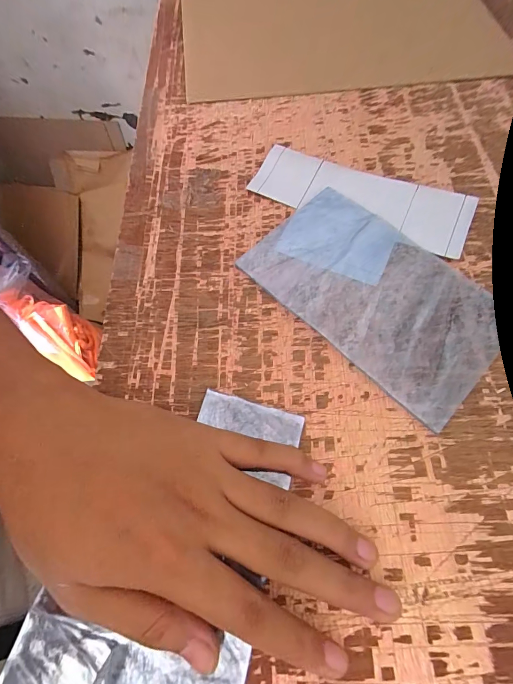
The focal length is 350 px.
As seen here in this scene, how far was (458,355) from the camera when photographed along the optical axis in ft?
0.726

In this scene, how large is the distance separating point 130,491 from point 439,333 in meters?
0.203

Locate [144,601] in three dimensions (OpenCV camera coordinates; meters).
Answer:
(-0.048, 0.110, 0.149)

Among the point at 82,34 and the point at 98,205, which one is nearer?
the point at 82,34

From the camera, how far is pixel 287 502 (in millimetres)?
171

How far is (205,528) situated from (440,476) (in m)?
0.130

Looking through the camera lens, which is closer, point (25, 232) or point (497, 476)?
point (497, 476)

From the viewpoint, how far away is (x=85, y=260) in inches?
47.80

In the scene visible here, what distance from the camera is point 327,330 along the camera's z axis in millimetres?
230

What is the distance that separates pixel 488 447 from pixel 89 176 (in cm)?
128.7

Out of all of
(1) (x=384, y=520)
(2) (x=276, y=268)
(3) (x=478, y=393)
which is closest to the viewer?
(1) (x=384, y=520)

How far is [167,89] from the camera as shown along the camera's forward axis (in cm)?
35.2

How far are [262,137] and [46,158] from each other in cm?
107.1

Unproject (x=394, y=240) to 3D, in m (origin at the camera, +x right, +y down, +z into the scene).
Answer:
(0.103, -0.075, 0.260)

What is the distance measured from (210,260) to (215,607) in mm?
206

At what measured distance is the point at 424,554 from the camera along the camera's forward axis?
0.177 meters

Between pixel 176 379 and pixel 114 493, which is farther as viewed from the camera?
pixel 176 379

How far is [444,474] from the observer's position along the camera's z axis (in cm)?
19.4

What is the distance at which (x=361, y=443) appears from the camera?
20.1cm

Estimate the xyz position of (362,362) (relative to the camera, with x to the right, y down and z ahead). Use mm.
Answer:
(67, 13, 221)

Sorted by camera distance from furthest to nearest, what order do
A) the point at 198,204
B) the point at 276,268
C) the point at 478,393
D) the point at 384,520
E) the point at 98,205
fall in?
the point at 98,205 → the point at 198,204 → the point at 276,268 → the point at 478,393 → the point at 384,520

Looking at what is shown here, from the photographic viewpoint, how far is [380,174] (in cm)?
29.6

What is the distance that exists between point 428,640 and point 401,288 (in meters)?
0.194
